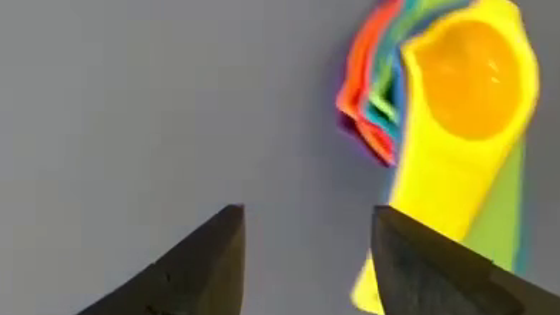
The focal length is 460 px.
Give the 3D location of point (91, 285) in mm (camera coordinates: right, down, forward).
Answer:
(-98, 66, 238)

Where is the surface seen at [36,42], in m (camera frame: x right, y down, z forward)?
(-0.121, -0.057, 0.224)

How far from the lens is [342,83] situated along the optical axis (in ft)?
0.814

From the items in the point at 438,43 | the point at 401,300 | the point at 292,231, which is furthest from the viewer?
the point at 292,231

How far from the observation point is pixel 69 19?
0.738 feet

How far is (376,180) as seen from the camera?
256mm

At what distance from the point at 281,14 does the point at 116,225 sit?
0.457 ft

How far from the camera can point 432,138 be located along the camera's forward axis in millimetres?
170

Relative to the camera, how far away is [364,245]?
0.846 feet

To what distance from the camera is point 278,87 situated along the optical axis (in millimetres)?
243

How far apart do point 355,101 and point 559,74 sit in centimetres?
15.2

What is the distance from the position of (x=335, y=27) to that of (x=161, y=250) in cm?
14.9

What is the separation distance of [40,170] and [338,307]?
173 mm

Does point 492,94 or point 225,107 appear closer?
point 492,94

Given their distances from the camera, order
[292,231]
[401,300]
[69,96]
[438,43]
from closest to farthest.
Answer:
[401,300] < [438,43] < [69,96] < [292,231]

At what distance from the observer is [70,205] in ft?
0.763

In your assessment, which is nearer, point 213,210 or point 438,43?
point 438,43

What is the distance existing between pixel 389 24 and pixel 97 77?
144 millimetres

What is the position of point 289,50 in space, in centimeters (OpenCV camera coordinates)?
(0.5, -5.6, 24.3)

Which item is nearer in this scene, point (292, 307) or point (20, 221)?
point (20, 221)

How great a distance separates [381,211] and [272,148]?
146 millimetres

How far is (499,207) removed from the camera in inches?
7.50

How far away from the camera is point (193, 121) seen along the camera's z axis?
0.238 meters
